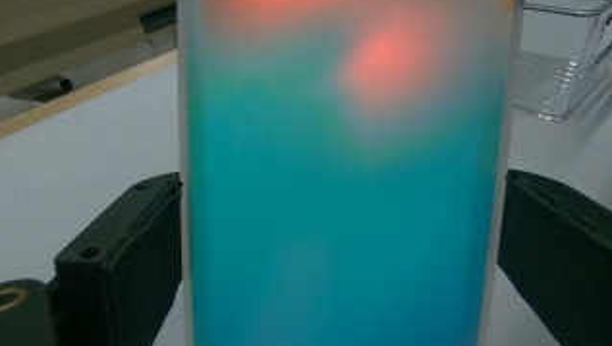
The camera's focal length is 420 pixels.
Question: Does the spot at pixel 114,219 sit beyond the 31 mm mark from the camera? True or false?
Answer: true

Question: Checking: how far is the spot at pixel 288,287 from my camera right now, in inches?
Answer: 3.5 in

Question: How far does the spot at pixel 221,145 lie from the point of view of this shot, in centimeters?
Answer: 8.4 cm

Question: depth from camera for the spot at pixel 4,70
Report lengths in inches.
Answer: 46.7 in

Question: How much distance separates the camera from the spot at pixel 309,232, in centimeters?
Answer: 8.8 cm

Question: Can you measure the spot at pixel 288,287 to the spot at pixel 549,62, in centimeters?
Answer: 26.6 cm

